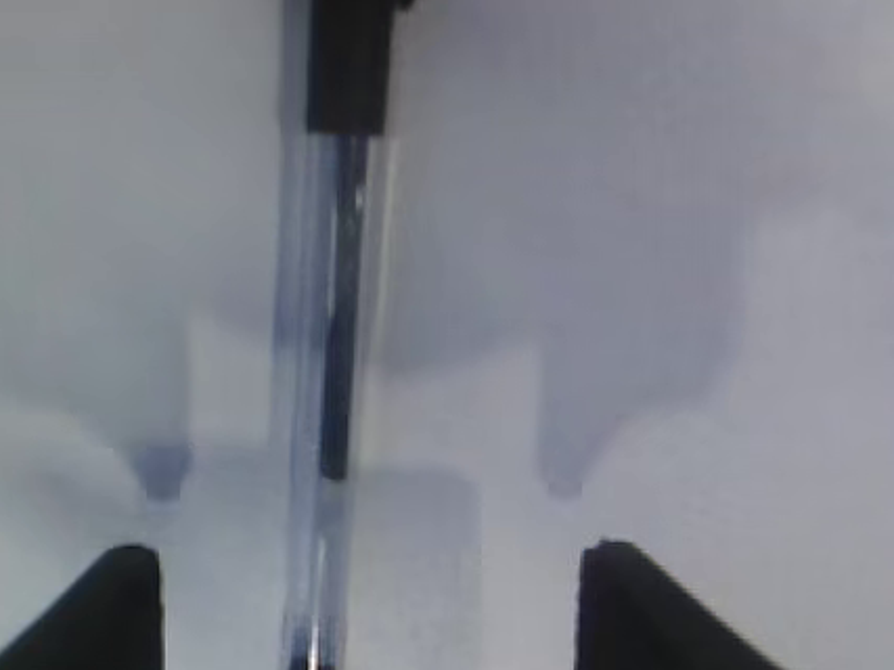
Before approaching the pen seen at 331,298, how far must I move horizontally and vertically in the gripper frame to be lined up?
0.5 centimetres left, then 3.0 centimetres up
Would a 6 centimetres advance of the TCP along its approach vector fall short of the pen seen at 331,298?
Nope
